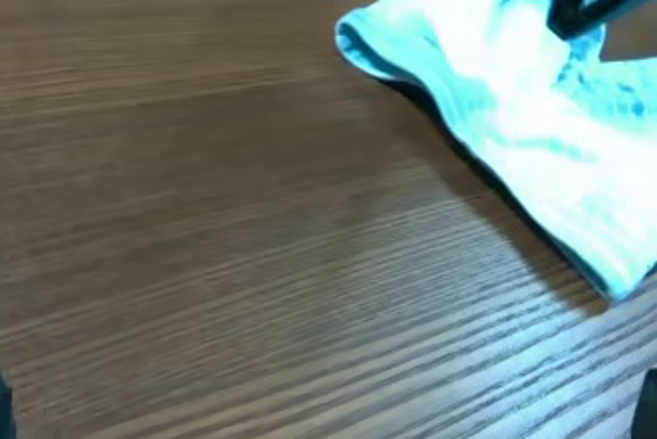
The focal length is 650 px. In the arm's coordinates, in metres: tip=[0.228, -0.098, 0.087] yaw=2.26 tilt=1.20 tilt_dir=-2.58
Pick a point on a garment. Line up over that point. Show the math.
Garment: pixel (616, 142)
Going straight down, the gripper lands: below the picture
Offset right in the picture ≈ 0.193 m
Offset up in the picture ≈ 0.200 m
Picture right, in the arm's axes = (cos(yaw), sin(yaw)) = (cos(2.26), sin(2.26)) = (-0.636, 0.772)
Picture up, in the arm's axes = (-sin(yaw), cos(yaw)) = (-0.772, -0.636)
Move = offset right × picture right + offset up × picture up = 0.193 × (-0.636, 0.772) + 0.200 × (-0.772, -0.636) = (-0.277, 0.022) m
Target = tip + move = (0.228, -0.098) + (-0.277, 0.022) = (-0.049, -0.076) m
Distance to move = √((-0.277)² + 0.022²) = 0.278 m
Lined up before the move (within 0.02 m)? 0.278 ≥ 0.02, so no
